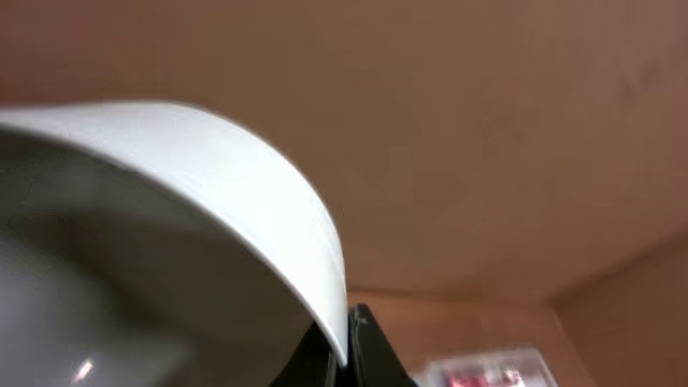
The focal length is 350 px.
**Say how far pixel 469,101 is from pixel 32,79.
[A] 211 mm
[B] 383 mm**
B

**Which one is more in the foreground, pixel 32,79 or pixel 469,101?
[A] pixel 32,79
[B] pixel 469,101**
A

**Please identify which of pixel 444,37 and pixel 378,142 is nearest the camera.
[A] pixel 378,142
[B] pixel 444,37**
B

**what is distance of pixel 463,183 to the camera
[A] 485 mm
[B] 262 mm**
A

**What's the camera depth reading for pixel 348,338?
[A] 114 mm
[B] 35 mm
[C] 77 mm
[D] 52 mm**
C

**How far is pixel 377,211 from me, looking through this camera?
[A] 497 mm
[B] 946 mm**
A

